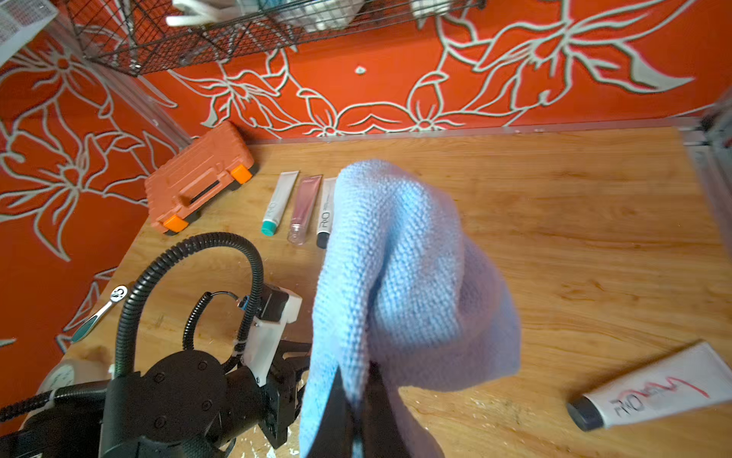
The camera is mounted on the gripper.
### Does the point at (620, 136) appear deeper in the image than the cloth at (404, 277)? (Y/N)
Y

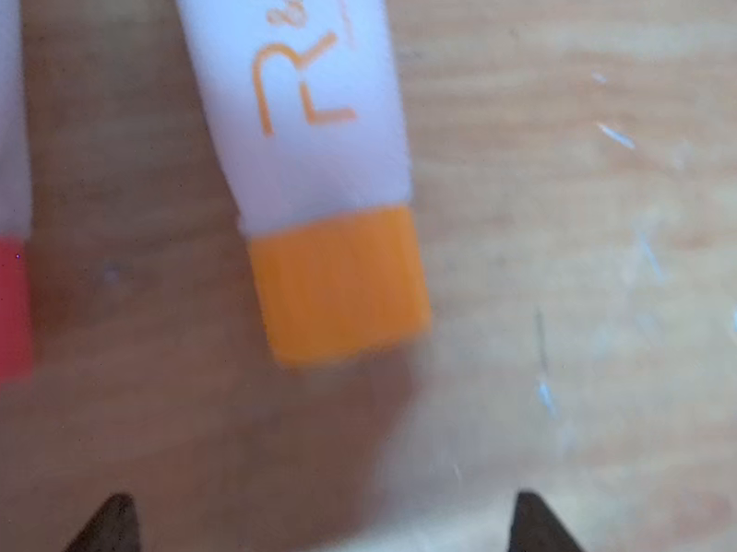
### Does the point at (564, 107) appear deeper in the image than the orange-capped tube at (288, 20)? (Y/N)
Y

